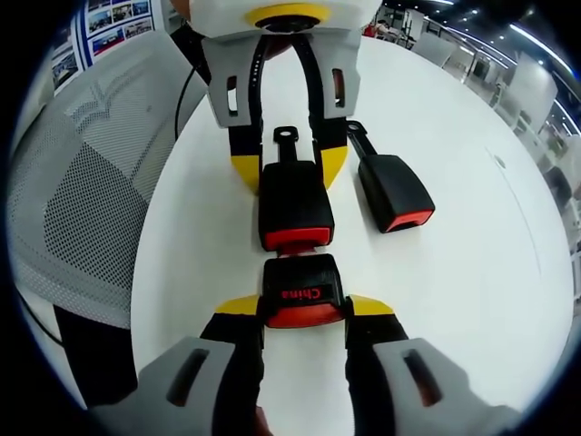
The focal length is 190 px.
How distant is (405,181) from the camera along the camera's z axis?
145 millimetres

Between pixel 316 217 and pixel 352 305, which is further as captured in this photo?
pixel 316 217

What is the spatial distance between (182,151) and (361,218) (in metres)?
0.228

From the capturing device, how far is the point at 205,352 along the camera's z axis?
5.2 centimetres

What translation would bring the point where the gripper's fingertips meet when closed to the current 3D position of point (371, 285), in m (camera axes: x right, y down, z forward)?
(0.053, -0.010, 0.007)

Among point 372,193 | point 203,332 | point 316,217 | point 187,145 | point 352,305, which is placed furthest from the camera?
point 187,145

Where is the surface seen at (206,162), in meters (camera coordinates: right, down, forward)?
(-0.102, -0.063, 0.196)

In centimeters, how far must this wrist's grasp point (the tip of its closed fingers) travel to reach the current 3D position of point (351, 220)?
8.2

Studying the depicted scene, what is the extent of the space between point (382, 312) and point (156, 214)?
20.8 centimetres

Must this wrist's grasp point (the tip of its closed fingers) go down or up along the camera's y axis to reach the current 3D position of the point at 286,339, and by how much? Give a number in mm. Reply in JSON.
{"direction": "down", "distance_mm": 21}

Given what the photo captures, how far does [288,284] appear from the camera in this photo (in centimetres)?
10.9

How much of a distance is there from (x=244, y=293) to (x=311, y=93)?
146 millimetres

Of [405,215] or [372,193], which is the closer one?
[405,215]

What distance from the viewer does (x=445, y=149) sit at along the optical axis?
0.226 metres

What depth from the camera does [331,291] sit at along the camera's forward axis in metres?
0.106

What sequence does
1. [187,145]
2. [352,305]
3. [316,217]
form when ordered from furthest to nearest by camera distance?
1. [187,145]
2. [316,217]
3. [352,305]

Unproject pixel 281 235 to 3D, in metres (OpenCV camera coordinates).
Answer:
(-0.009, 0.011, 0.122)

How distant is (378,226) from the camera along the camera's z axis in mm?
152

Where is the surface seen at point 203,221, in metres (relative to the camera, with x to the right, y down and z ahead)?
(-0.082, 0.003, 0.158)

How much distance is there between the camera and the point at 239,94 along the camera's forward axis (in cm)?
9.4

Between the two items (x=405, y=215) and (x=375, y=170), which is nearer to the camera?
(x=405, y=215)

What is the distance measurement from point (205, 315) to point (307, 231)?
0.098m

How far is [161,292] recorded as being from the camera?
123mm

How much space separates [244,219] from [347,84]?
5.10 inches

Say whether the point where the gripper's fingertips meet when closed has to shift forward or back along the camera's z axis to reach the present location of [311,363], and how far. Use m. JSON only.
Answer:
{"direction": "back", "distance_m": 0.022}

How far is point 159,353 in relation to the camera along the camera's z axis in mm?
95

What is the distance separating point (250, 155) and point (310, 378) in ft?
0.520
